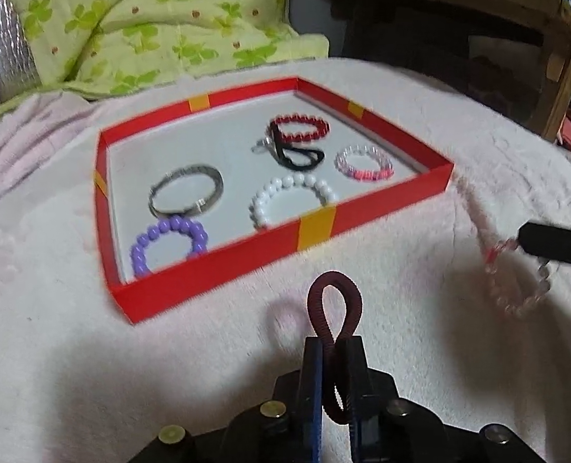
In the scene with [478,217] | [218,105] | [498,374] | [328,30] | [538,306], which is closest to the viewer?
[498,374]

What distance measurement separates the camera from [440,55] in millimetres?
747

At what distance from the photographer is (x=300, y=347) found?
158mm

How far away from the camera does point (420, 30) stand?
0.85 metres

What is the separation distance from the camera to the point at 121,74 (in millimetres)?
595

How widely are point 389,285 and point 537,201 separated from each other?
0.21 meters

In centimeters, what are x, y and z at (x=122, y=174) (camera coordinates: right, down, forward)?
(-16.2, -5.8, 28.8)

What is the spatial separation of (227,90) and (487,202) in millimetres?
322

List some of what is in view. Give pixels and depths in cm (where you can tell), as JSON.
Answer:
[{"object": "clear pink bead bracelet", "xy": [518, 285]}, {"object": "red tray", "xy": [218, 264], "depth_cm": 17.6}, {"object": "black band", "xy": [297, 157]}, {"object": "dark red coiled band", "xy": [333, 309]}, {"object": "wooden shelf", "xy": [560, 23]}]

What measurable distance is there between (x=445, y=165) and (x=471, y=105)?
34.1 centimetres

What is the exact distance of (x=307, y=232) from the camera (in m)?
0.20

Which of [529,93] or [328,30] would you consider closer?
[529,93]

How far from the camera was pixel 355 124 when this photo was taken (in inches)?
13.18

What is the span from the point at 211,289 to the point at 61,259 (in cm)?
14.5

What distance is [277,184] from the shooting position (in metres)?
0.25

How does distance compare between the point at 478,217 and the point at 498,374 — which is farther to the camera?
the point at 478,217

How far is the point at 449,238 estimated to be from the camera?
0.21m

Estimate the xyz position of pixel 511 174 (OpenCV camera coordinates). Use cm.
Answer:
(24.5, -7.0, 29.0)
